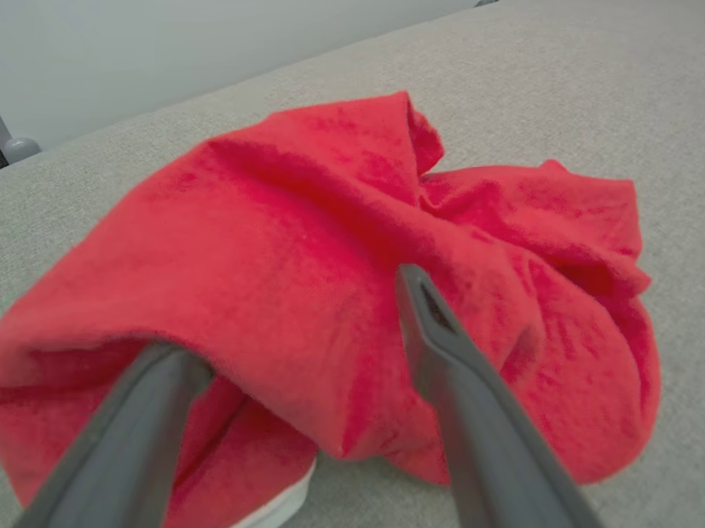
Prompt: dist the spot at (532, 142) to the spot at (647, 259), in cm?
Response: Around 9.9 centimeters

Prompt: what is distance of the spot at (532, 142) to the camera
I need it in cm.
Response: Around 26.9 centimeters

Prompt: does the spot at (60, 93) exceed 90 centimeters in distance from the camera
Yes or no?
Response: No

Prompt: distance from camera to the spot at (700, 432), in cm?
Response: Around 16.1 centimeters

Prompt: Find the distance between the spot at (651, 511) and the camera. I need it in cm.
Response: Around 14.3 centimeters

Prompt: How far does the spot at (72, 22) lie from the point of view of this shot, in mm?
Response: Around 428 millimeters

